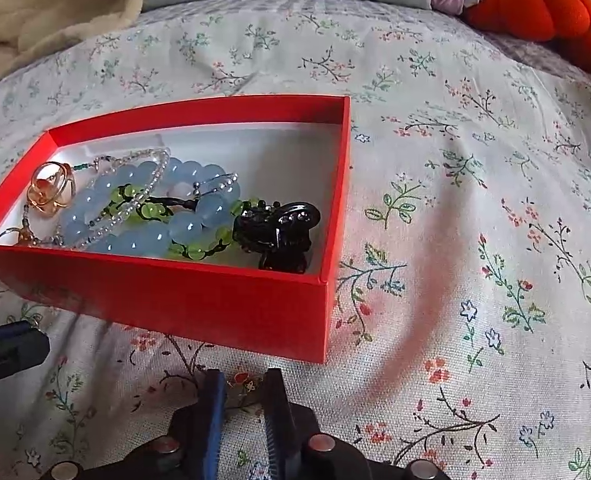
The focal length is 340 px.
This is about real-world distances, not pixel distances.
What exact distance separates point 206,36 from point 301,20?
0.111 m

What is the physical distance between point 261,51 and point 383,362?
34.0cm

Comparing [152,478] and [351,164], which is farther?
[351,164]

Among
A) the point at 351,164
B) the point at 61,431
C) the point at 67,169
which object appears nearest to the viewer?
the point at 61,431

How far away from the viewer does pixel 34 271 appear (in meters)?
0.108

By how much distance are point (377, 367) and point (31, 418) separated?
0.157 m

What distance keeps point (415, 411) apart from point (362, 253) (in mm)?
74

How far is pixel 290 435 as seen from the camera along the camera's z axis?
0.075 metres

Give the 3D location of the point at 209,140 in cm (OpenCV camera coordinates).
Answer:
(-3.8, -4.7, 14.9)

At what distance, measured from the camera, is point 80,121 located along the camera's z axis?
0.511ft

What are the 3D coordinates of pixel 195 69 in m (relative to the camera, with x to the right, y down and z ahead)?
(-0.104, -0.199, 0.334)

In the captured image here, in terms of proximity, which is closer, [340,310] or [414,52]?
[340,310]

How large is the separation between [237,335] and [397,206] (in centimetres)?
10.8

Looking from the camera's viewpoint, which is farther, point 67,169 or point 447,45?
point 447,45

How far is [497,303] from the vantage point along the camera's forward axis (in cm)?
13.2

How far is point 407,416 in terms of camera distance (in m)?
0.103

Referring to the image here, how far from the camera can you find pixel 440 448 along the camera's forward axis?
95 mm

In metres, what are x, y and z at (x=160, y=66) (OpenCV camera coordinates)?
(-0.153, -0.220, 0.348)

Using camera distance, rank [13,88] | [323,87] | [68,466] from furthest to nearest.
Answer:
1. [13,88]
2. [323,87]
3. [68,466]

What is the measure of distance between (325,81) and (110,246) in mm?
282

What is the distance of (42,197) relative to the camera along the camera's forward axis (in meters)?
0.134

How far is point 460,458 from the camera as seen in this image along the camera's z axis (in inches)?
3.60

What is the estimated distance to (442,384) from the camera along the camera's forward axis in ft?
0.360
